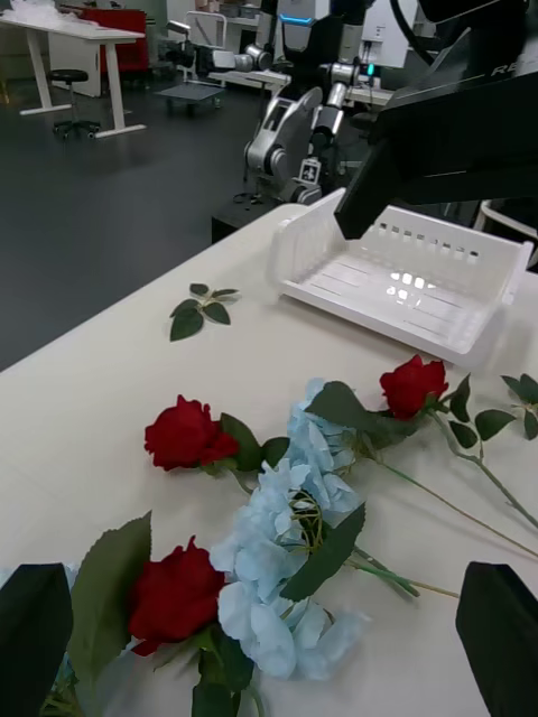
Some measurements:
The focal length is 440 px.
<question>If you measured straight from pixel [21, 145] to pixel [289, 64] with a ruler, what would you get? Tell me briefly.</question>
<answer>Looks like 2.87 m.</answer>
<question>i need the depth for pixel [21, 145]
Tell me briefly.</question>
<answer>3.78 m or so.</answer>
<question>Tell me the distance between pixel [27, 149] and pixel [105, 136]. Tell me briefly.</question>
<answer>It comes to 0.74 m.</answer>
<question>depth from camera for pixel [27, 149]
Tell me briefly.</question>
<answer>Estimated at 3.69 m.</answer>
<question>What's the z-distance of pixel [289, 64] from the camera? Tell me briefly.</question>
<answer>Depth: 2.04 m.</answer>
<question>I want to know how far pixel [105, 136] is from the camera. Tell me briefly.</question>
<answer>Around 4.11 m.</answer>
